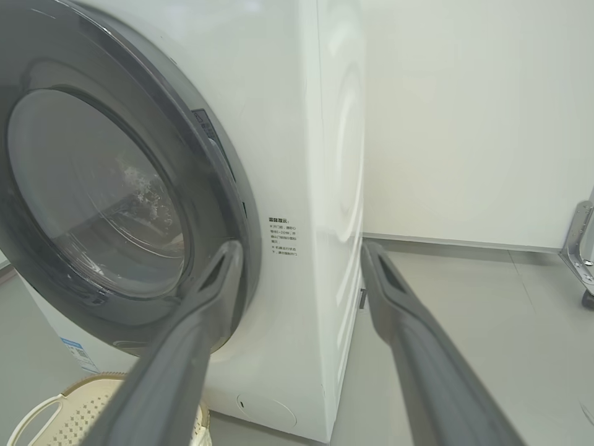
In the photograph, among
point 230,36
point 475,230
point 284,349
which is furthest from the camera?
point 475,230

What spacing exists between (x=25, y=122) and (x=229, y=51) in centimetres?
23.9

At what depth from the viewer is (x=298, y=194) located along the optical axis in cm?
28.0

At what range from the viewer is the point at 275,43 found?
22.3 cm

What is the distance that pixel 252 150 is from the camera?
0.27 meters

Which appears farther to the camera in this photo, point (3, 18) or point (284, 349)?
point (284, 349)

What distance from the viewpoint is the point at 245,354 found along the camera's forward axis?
1.405 ft

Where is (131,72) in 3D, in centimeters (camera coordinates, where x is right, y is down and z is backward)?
(-12.5, -11.3, -22.3)

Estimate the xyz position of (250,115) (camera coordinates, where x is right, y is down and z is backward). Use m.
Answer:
(-0.039, -0.090, -0.254)

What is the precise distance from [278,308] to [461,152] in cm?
66.2

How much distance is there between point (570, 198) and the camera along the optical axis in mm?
768

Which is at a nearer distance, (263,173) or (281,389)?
(263,173)

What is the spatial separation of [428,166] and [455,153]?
0.07 m

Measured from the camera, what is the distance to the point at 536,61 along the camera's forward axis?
0.65 meters

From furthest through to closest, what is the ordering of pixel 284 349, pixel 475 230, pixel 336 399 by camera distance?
1. pixel 475 230
2. pixel 336 399
3. pixel 284 349

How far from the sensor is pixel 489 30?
0.65m

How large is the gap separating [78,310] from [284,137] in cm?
35.5

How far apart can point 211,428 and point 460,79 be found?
0.89 metres

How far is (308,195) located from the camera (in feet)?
0.91

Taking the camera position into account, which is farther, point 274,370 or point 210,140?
point 274,370

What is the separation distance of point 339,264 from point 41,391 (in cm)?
76.1

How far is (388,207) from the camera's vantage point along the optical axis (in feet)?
2.94

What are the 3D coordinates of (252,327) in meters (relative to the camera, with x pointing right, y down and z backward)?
(-0.058, 0.134, -0.393)
